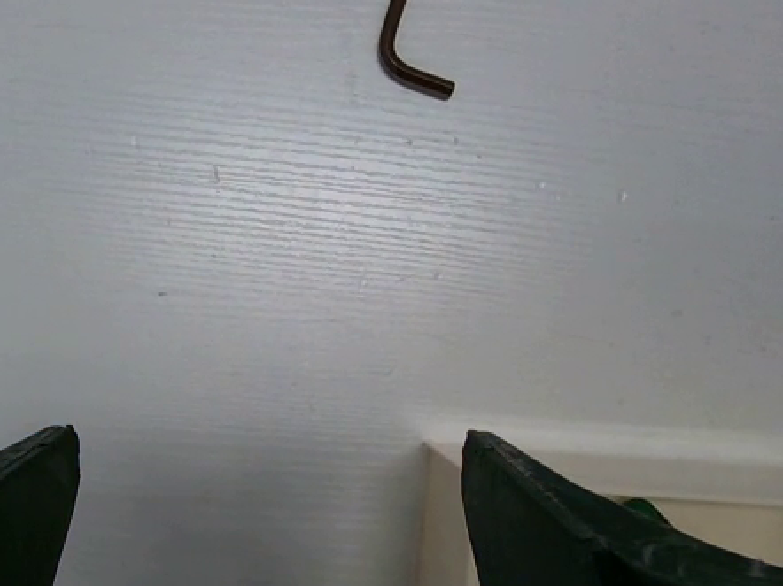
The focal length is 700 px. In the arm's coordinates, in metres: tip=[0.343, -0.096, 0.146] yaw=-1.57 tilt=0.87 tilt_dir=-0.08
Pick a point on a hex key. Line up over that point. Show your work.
Hex key: pixel (397, 68)
Where the gripper would land: (253, 402)
Gap right in the picture ≈ 0.057 m
Gap up in the picture ≈ 0.134 m
Picture right, in the arm's axes = (cos(yaw), sin(yaw)) = (cos(-1.57), sin(-1.57)) = (0.001, -1.000)
Picture up, in the arm's axes = (-sin(yaw), cos(yaw)) = (1.000, 0.001)
Move = gap right · picture right + gap up · picture up = 0.057 · (0.001, -1.000) + 0.134 · (1.000, 0.001) = (0.134, -0.057) m
Goal = tip + move = (0.343, -0.096) + (0.134, -0.057) = (0.477, -0.153) m
Distance to move = √(0.134² + (-0.057)²) = 0.146 m
Already lined up (within 0.02 m)? 0.146 ≥ 0.02, so no
